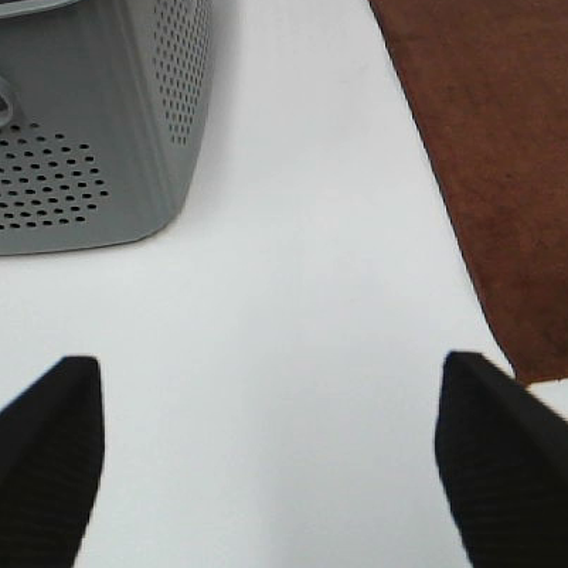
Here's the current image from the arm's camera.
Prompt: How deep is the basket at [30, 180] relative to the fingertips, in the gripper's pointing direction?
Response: Approx. 29.0 centimetres

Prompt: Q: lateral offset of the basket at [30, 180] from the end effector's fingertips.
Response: Left by 13.4 centimetres

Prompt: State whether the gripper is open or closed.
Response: The gripper is open, with its two fingers wide apart.

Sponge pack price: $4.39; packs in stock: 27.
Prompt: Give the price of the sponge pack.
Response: The sponge pack costs $4.39.

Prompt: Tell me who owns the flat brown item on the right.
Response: Can't tell from the photo.

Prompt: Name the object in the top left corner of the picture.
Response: It is a grey basket with rows of small holes in its sides.

